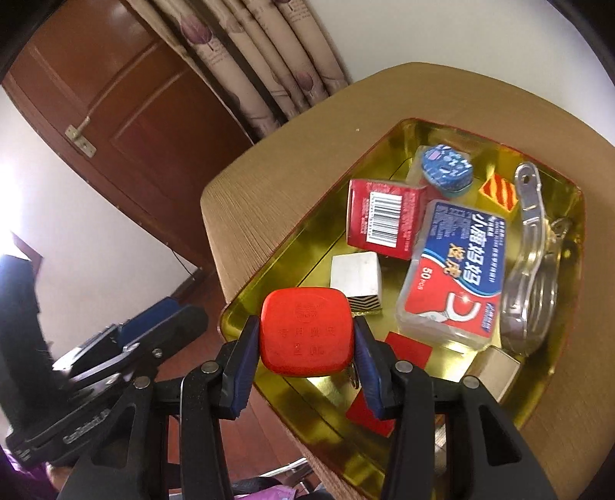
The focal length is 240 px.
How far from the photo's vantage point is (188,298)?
1.311 m

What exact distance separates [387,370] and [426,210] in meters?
0.102

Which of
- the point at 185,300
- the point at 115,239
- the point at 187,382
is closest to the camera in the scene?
the point at 187,382

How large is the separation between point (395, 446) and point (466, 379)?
42mm

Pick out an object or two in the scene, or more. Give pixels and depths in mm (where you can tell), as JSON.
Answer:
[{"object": "blue round tin", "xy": [446, 165], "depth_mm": 133}, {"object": "metal clip", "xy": [532, 265]}, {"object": "gold tray", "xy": [269, 269]}, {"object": "yellow-red cube", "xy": [498, 192]}, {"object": "red barcode box", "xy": [381, 219]}, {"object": "red rounded-square tape measure", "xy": [306, 331], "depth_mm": 113}]

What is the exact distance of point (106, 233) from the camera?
842 millimetres

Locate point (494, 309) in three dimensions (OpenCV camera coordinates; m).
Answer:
(0.097, 0.025, 0.091)

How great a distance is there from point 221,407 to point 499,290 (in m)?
0.138

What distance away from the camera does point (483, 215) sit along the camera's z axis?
11.3cm

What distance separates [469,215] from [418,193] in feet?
0.117

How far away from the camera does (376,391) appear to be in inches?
2.79

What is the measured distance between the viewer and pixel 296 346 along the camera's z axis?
0.357 feet

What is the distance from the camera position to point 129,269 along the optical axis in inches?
40.94

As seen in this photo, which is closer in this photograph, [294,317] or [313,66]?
[294,317]

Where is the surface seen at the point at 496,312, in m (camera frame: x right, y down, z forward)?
(0.098, 0.026, 0.090)

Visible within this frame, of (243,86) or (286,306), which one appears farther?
(243,86)

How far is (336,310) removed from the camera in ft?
0.385

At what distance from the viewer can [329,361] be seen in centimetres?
10.1
